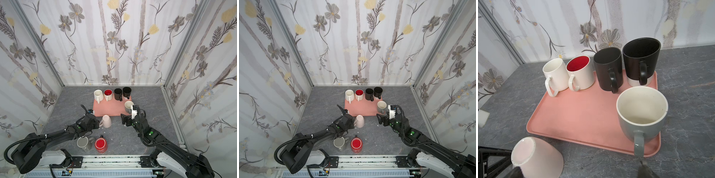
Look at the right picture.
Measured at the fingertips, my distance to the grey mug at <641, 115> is 0.218m.
